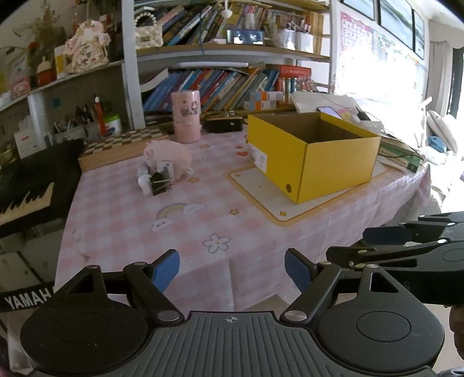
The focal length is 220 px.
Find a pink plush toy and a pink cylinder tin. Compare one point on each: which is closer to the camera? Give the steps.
Pink plush toy: pixel (170, 155), depth ~ 43.5 cm
Pink cylinder tin: pixel (186, 116), depth ~ 61.4 cm
Comparison: 43.5 < 61.4
Closer to the camera: pink plush toy
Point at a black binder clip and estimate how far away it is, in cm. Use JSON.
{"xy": [158, 183], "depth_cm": 41.6}
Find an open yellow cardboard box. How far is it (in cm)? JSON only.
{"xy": [316, 154], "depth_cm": 33.8}
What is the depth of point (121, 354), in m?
0.040
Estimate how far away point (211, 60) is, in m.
0.813
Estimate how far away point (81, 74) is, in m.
0.513
